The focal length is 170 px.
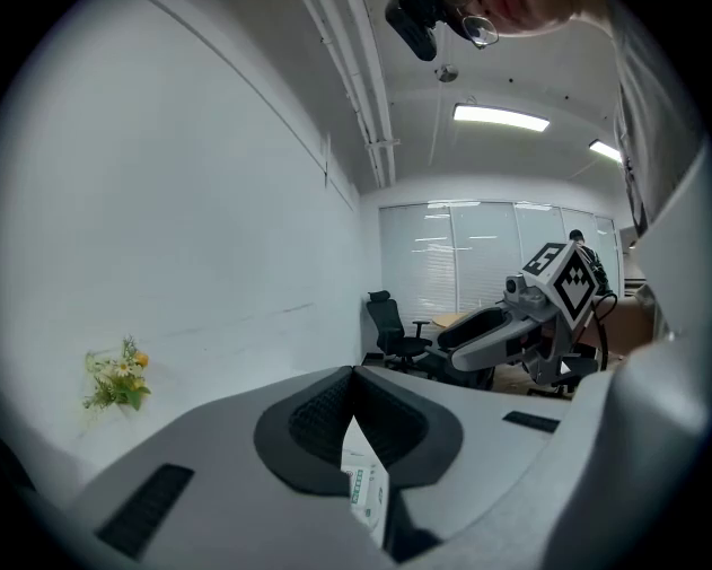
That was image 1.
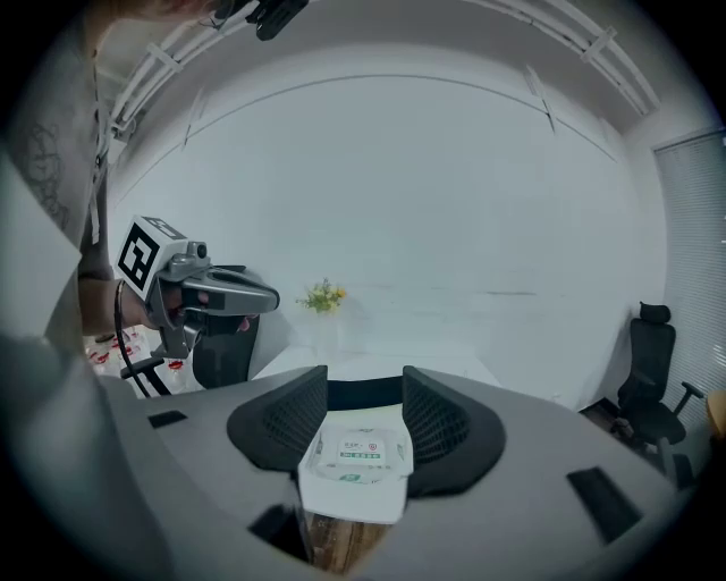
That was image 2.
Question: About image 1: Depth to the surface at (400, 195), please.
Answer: 7.4 ft

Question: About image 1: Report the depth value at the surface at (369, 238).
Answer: 7.7 ft

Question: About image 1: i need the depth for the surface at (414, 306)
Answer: 7.5 ft

